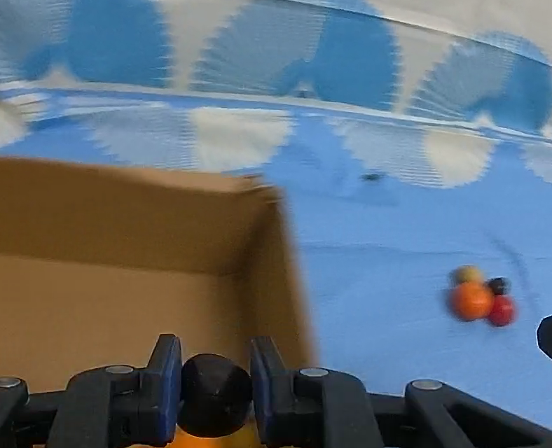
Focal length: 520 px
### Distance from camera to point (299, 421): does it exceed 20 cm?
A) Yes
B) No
B)

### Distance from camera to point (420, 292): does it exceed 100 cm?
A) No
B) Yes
A)

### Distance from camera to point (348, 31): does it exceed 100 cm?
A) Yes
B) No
B)

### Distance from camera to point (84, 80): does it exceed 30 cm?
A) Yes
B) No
A)

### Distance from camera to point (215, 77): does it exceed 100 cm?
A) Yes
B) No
B)

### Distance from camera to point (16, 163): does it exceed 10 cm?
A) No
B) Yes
B)

